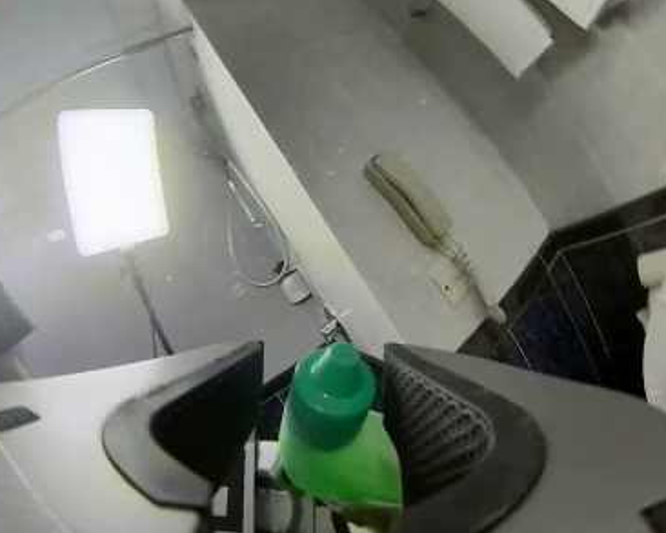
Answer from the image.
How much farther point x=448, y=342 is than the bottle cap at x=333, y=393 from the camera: 465 millimeters.
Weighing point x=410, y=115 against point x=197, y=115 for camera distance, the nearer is point x=410, y=115.
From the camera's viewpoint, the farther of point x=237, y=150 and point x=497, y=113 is point x=237, y=150.
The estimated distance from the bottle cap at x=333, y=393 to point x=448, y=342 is 535 millimeters.
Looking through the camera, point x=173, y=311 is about 958 millimeters away.
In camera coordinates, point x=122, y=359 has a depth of 980 millimeters.
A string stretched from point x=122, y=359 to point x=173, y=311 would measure 350 millimeters.
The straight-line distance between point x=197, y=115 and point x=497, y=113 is 1158 millimeters.
